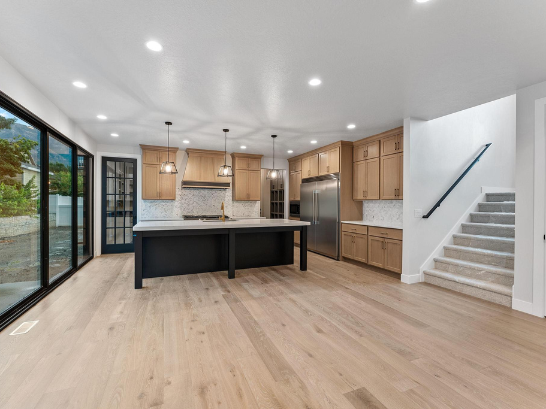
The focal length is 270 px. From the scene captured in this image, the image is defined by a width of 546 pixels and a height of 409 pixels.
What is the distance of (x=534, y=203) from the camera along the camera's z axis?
3.02m

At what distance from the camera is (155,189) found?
6180 mm

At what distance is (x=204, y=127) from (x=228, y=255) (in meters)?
2.27

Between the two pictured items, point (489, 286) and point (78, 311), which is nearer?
point (78, 311)

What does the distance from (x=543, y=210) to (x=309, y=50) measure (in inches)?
119

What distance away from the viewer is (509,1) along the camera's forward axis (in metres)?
1.79

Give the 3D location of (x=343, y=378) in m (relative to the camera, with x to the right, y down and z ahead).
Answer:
(0.49, 1.21, 1.88)

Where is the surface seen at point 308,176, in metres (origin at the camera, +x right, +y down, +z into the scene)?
(0.90, -0.69, 6.76)

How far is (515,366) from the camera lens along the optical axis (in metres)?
2.05

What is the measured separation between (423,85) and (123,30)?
3.03 metres

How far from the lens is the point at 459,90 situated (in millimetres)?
3189

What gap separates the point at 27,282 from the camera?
3.15 metres

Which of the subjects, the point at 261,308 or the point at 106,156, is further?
the point at 106,156

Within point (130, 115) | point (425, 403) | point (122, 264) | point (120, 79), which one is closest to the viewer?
point (425, 403)

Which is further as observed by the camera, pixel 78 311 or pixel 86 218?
pixel 86 218

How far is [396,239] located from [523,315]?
1755 mm

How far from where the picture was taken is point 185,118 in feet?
14.0

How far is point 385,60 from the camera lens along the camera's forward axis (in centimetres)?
255

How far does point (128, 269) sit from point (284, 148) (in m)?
4.19

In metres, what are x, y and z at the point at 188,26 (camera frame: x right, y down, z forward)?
(-0.65, -1.36, 2.05)

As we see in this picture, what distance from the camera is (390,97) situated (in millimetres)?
3406

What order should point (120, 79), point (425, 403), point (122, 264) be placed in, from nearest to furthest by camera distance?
point (425, 403)
point (120, 79)
point (122, 264)

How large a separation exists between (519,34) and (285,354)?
313 centimetres
